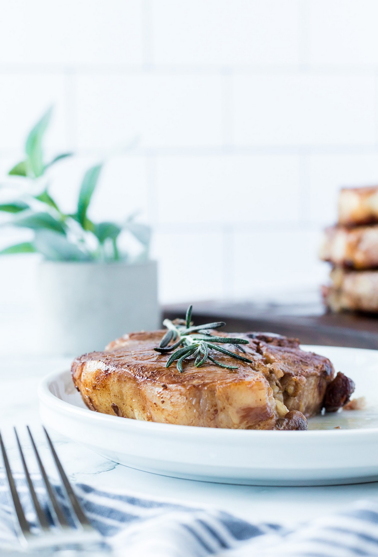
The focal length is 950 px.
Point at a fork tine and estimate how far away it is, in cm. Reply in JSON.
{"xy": [48, 487], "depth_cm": 35.0}
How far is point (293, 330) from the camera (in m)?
0.67
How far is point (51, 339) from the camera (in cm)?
64.9
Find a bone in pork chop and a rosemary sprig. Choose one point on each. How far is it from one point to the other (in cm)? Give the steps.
Bone in pork chop: pixel (210, 384), depth ≈ 37.3 cm
Rosemary sprig: pixel (197, 343), depth ≈ 40.7 cm
Gap in the image plane ≈ 1.5 cm
Depth gap = 40.7 − 37.3 = 3.4 cm
Straight-line distance = √(gap in the image plane² + depth gap²) = √(1.5² + 3.4²) = 3.7 cm
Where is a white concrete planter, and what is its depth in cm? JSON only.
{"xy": [94, 303], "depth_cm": 64.4}
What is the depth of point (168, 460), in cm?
35.9
